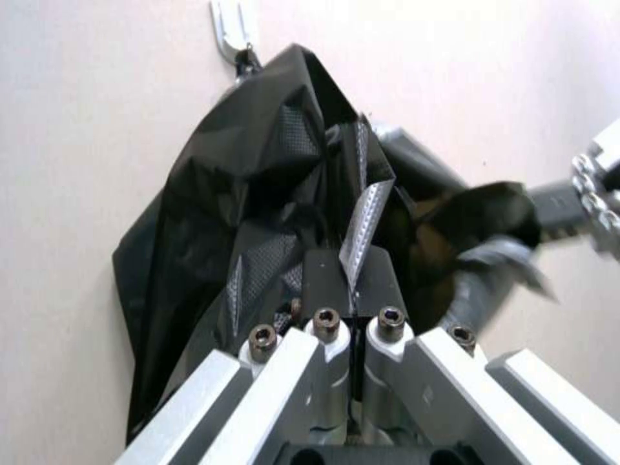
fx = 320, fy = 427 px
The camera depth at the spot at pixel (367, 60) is 16.2 inches.
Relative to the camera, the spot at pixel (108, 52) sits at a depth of 11.1 inches.
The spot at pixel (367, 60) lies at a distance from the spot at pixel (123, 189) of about 12.1 inches.
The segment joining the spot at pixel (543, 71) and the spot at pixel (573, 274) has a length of 11.8 inches.
